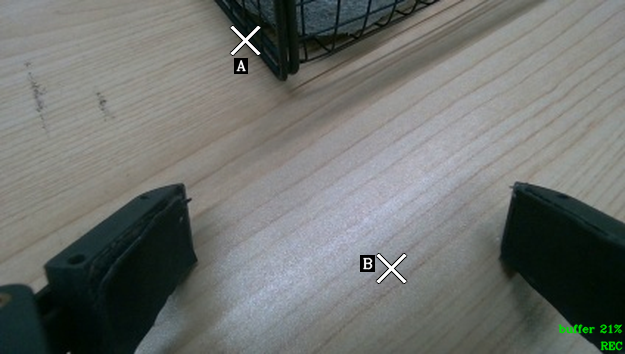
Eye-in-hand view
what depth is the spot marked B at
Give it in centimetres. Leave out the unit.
9.6
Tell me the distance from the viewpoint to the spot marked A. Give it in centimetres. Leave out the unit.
13.9
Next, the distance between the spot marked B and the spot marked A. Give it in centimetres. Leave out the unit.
11.1
